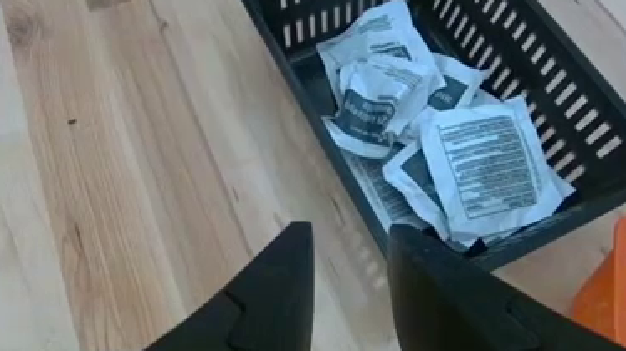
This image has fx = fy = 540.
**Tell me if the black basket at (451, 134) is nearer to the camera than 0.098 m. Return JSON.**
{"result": false}

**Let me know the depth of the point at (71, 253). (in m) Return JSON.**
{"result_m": 0.229}

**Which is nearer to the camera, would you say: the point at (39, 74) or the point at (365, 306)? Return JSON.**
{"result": "point at (365, 306)"}

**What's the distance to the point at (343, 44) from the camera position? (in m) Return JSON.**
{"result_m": 0.266}

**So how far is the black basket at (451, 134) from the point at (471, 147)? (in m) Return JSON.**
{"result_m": 0.010}

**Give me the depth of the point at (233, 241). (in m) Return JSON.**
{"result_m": 0.234}

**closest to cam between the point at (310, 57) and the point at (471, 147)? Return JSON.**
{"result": "point at (471, 147)"}

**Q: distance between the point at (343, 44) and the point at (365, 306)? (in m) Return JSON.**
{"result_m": 0.125}

